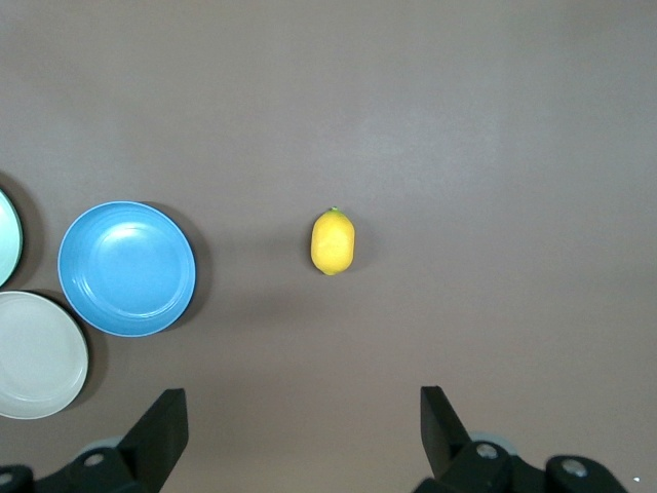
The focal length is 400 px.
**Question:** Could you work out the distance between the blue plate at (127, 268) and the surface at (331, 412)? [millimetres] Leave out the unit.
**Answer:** 377

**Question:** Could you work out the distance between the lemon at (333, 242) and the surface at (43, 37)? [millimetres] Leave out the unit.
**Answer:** 503

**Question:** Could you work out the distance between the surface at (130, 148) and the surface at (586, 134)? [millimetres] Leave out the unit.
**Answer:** 653

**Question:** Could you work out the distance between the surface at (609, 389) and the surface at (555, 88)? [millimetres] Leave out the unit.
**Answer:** 456

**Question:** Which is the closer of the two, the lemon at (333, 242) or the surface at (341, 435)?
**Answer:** lemon at (333, 242)

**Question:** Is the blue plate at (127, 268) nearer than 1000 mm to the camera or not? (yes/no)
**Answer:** yes

